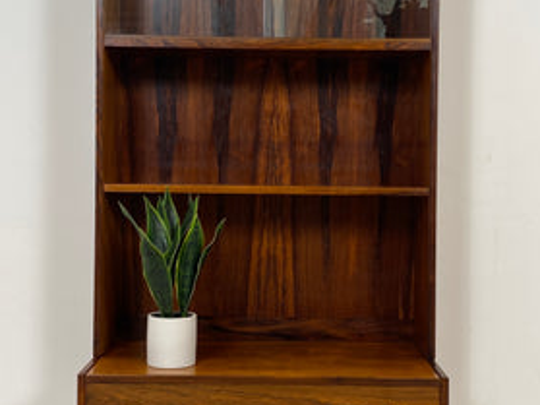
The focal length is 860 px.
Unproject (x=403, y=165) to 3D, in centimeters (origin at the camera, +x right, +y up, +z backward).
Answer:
(33, 9, -212)

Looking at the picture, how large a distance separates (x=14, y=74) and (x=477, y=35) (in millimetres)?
1178

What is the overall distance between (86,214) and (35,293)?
24 cm

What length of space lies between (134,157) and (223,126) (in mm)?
236

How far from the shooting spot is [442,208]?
7.18ft

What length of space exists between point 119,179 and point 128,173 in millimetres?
60

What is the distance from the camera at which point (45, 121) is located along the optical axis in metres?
2.19

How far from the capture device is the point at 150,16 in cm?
202

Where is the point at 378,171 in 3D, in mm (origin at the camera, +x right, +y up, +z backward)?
(270, 78, -2138)

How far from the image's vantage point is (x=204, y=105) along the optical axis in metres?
2.14

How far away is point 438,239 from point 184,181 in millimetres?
662

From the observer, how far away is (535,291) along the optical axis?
7.21 feet

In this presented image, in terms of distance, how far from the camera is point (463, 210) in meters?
2.19

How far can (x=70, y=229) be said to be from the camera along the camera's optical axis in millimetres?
2206

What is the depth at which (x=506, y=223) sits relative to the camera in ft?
7.18

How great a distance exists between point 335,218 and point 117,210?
540mm

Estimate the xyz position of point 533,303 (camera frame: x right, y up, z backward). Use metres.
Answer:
(0.67, -0.26, -2.20)

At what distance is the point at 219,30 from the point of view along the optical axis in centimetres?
201
